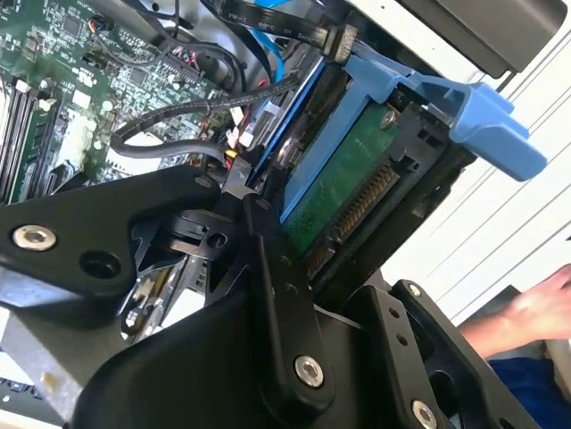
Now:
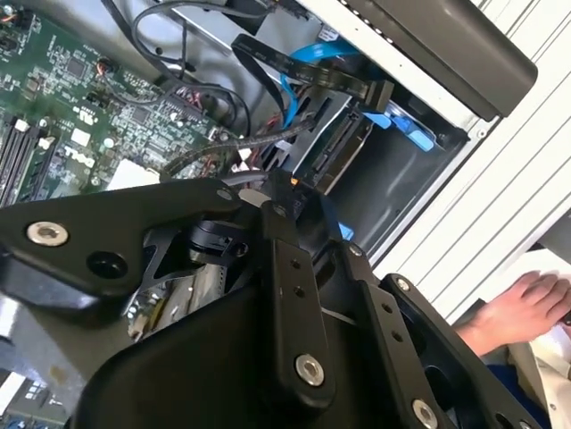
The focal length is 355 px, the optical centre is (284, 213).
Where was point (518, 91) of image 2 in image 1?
[538, 40]
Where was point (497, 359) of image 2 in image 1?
[532, 353]
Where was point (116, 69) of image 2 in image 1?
[110, 26]
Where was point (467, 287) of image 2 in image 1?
[493, 274]
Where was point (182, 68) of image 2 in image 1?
[176, 24]
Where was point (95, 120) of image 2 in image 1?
[94, 81]
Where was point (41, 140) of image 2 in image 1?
[41, 102]
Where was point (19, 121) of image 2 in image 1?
[19, 81]
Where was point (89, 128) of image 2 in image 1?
[89, 90]
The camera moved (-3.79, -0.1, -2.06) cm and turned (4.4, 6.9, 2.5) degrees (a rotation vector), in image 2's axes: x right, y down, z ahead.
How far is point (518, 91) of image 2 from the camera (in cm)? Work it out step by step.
In image 1: (538, 40)
Lens distortion: small
Corrected for the turn = (538, 40) rotated by (-4.4, -6.9, -2.5) degrees = (465, 75)
Shift in x = 465 - 518 = -53 px
Pixels from centre = 465 - 284 = 181 px
Depth = (focal length * move right - pixels from centre * move ahead) / shift = (355 * (-3.79) - 181 * (-2.06)) / (-53) = (-1345.45 - (-372.86)) / (-53) = -972.59 / (-53) = 18.4 cm
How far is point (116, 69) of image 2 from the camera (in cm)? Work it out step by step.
In image 1: (110, 26)
Lens distortion: small
Corrected for the turn = (110, 26) rotated by (-4.4, -6.9, -2.5) degrees = (53, 57)
Shift in x = 53 - 116 = -63 px
Pixels from centre = 53 - 284 = -231 px
Depth = (focal length * move right - pixels from centre * move ahead) / shift = (355 * (-3.79) - (-231) * (-2.06)) / (-63) = (-1345.45 - 475.86) / (-63) = -1821.31 / (-63) = 28.9 cm
